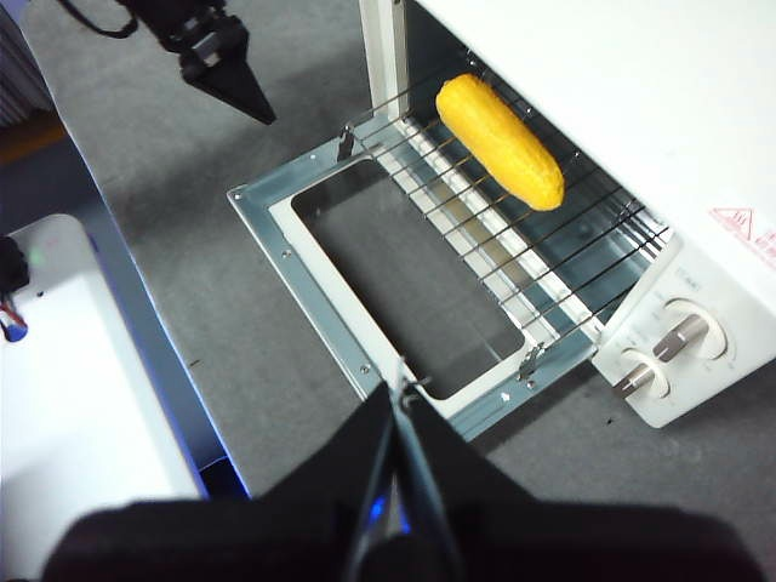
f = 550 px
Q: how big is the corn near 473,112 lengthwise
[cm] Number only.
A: 13.2
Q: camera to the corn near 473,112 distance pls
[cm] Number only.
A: 41.2
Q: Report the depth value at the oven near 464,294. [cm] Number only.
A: 47.1
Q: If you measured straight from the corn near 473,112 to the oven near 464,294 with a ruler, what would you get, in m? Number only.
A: 0.150
